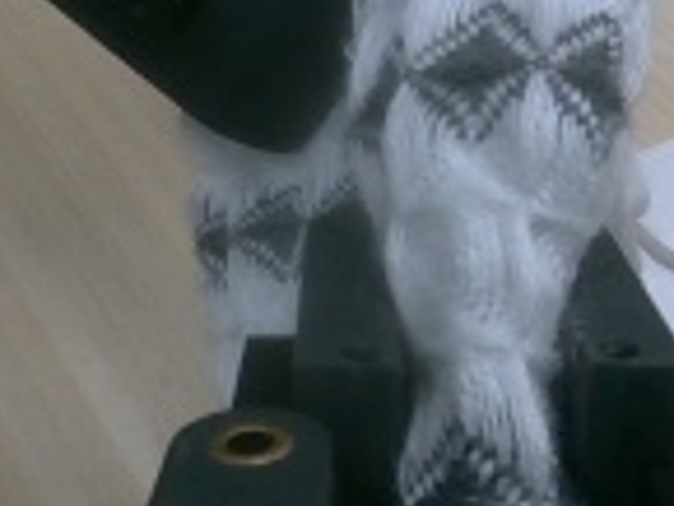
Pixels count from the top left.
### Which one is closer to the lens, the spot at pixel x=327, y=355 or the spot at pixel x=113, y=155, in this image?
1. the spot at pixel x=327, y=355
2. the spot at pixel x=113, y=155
1. the spot at pixel x=327, y=355

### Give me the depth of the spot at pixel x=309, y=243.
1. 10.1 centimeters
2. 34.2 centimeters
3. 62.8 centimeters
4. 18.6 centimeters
1. 10.1 centimeters

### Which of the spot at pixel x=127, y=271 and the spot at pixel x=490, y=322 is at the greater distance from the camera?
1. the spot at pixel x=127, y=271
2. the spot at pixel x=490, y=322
1. the spot at pixel x=127, y=271

